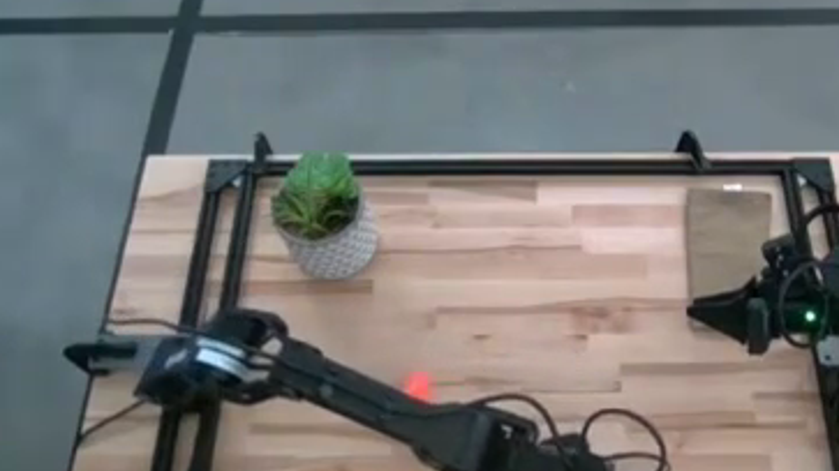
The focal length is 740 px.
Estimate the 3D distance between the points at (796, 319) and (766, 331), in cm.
6.5
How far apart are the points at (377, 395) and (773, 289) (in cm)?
44.0
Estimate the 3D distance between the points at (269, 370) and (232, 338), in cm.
6.4
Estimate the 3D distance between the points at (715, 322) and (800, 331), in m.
0.091
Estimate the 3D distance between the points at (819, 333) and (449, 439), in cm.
42.0
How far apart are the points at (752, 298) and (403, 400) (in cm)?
37.4
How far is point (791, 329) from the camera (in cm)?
81.2
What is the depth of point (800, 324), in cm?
80.4
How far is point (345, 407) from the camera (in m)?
0.685
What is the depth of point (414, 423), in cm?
70.7
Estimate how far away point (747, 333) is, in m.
0.766
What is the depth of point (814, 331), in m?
0.802
